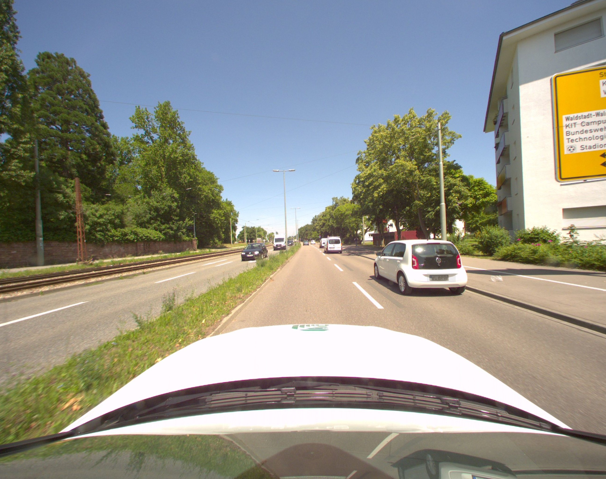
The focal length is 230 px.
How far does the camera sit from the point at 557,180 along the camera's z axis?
20.9 ft

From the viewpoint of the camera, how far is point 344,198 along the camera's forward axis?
6462cm

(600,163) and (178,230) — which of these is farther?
(178,230)

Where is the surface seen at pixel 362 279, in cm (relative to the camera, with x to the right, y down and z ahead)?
(210, 154, 854)

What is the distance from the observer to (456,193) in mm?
17110

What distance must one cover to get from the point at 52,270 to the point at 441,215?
91.0 ft

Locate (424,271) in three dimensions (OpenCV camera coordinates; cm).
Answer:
(268, 75, 519)

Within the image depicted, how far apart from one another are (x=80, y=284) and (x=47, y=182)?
54.5 feet

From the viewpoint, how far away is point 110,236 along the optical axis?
25597mm

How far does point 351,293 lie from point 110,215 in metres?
31.0

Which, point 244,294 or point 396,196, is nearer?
point 244,294

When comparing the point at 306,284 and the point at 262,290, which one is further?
the point at 306,284

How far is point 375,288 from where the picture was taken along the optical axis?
22.9 feet

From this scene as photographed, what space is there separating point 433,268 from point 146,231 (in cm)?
3629

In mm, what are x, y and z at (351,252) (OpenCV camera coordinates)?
(4867, 1583, 24699)

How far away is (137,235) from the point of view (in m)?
29.3

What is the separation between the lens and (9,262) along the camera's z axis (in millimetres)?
17326

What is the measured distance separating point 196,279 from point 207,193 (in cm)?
4045

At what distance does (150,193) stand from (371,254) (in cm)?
3715

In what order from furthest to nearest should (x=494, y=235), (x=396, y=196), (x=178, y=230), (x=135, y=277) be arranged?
(x=178, y=230) → (x=396, y=196) → (x=494, y=235) → (x=135, y=277)

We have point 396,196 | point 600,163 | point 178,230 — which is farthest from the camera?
point 178,230

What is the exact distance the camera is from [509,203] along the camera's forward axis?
18554mm

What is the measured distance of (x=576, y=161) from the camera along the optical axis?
6.23 meters
